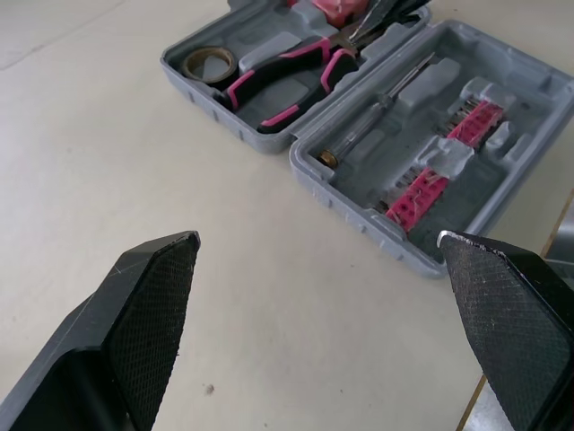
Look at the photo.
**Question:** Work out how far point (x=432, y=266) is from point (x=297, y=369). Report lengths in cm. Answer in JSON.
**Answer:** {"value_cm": 8.8}

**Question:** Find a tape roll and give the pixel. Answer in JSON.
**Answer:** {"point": [209, 62]}

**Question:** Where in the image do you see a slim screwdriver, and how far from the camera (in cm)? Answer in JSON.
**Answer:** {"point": [377, 113], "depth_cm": 24.7}

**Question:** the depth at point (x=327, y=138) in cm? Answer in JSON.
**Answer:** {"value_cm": 22.9}

